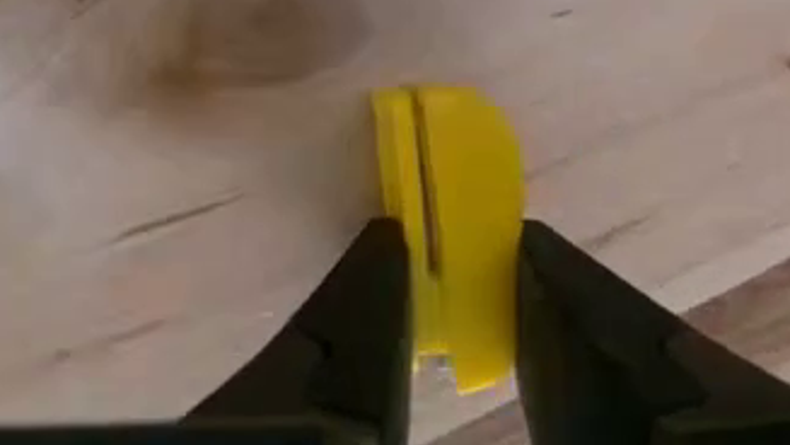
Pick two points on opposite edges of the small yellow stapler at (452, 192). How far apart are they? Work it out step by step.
Real span ≈ 3.9 cm
Opposite edges: (437, 86), (480, 390)
Apparent span = √((480 − 437)² + (390 − 86)²) = 307 px
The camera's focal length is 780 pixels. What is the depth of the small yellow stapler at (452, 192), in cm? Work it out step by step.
Depth = focal length × real span / apparent span = 780 × 3.9 / 307 = 9.9 cm
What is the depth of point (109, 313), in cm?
10.6
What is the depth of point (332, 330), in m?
0.073
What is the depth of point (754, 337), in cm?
13.1
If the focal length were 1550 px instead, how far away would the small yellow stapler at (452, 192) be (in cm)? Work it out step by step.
Depth = focal length × real span / apparent span = 1550 × 3.9 / 307 = 19.7 cm
